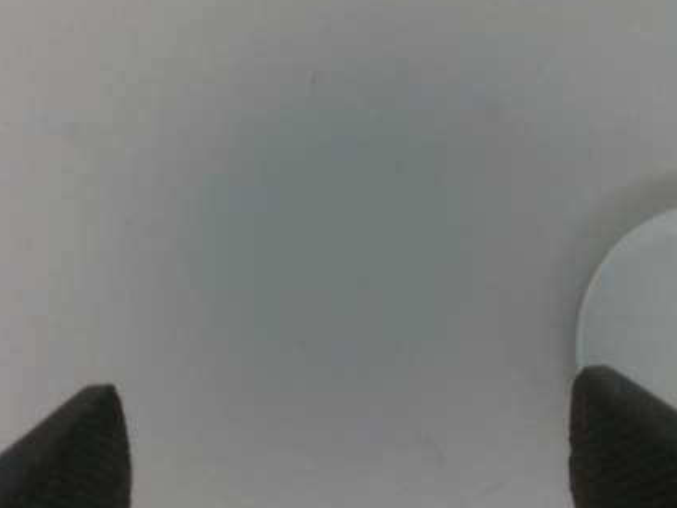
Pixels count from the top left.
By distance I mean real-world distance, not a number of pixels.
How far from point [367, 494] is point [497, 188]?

20.6 centimetres

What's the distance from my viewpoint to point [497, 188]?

47.0 centimetres

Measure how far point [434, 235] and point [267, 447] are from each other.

16.3 centimetres

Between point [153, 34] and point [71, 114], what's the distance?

7.6 centimetres

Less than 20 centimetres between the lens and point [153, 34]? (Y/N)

N

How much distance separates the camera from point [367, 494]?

39.9 centimetres

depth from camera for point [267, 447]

39.9 centimetres

